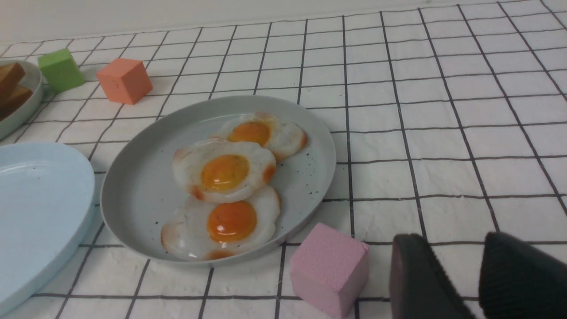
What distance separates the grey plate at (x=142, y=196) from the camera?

33.3cm

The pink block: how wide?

4.6cm

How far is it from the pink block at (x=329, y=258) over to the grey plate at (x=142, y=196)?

18.0cm

